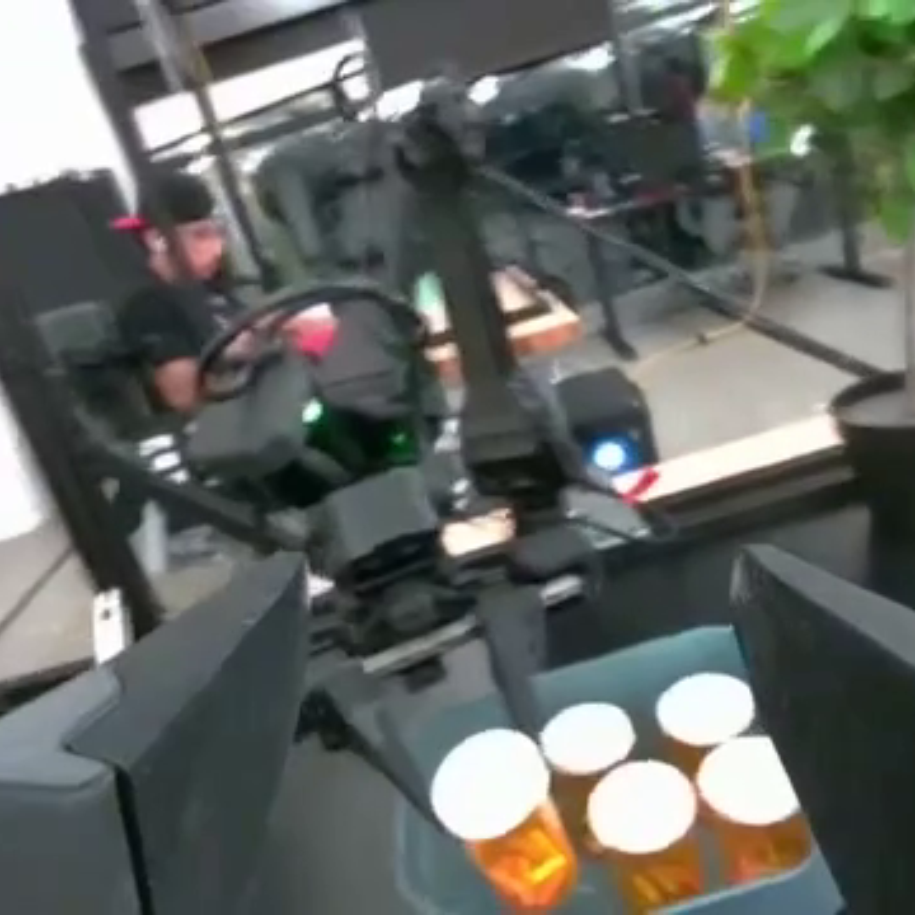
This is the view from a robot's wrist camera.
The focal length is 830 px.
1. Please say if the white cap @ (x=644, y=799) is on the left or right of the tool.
Right.
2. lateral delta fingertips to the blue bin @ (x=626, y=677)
79mm right.
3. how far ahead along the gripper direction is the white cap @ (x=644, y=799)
194mm.
